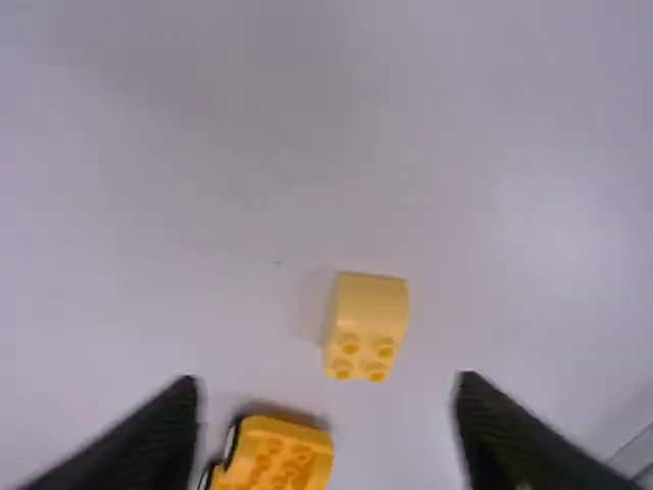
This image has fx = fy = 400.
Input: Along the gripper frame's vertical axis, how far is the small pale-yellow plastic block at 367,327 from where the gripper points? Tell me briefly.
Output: You'd move 3.1 centimeters down.
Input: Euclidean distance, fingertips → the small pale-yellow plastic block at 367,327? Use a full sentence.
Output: From the fingertips, the distance to the small pale-yellow plastic block at 367,327 comes to 7.6 centimeters.
